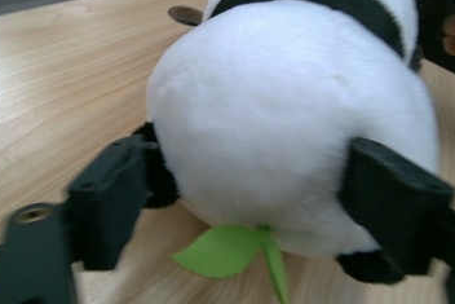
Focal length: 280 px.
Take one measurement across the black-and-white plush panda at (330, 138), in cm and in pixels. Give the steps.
Real span ≈ 10.1 cm
Endpoints: (148, 138), (436, 138)
Span in pixels = 436 − 148 = 288 px
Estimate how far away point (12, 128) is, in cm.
17.6
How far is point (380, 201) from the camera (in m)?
0.071
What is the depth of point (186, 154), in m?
0.091
